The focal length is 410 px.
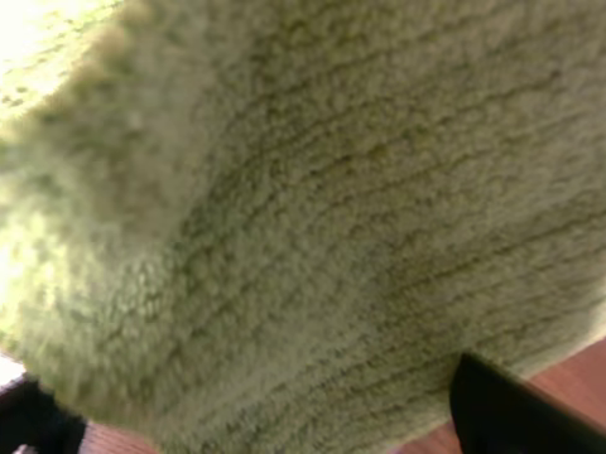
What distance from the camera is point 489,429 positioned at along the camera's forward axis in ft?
0.272

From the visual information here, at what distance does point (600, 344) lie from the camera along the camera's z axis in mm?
283

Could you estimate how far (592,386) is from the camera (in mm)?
286

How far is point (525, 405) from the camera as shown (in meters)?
0.073

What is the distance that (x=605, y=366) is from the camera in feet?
0.944
